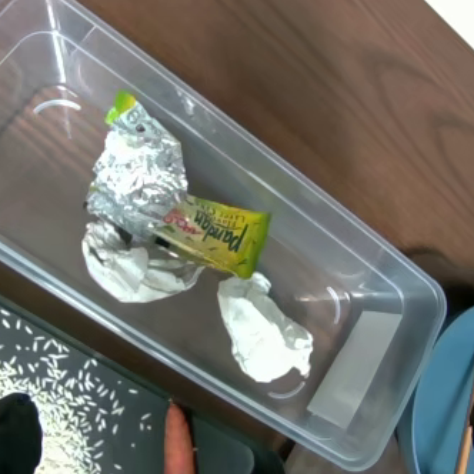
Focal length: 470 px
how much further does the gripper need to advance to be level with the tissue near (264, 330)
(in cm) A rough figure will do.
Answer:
Still 20 cm.
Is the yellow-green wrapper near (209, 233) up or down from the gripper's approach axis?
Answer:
Go down.
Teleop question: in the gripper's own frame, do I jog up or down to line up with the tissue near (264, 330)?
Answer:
Move down.
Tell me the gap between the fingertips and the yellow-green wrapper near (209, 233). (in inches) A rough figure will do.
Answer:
Something like 9 in.
